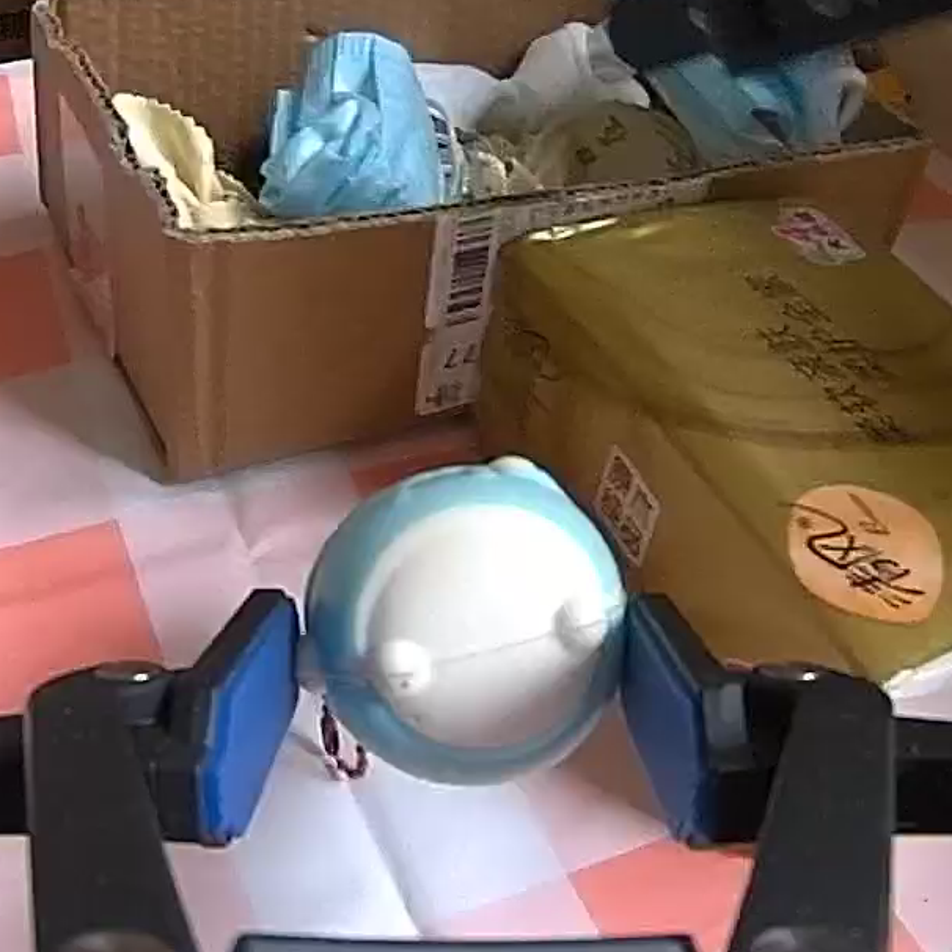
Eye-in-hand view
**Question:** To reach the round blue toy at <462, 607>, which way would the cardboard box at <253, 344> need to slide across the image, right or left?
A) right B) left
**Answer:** A)

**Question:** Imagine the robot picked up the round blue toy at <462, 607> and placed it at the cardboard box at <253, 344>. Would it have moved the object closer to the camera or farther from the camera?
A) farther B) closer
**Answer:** A)

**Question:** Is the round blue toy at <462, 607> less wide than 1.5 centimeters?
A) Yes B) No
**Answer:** B)

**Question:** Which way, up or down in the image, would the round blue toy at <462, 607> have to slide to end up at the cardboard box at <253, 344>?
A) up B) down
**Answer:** A)

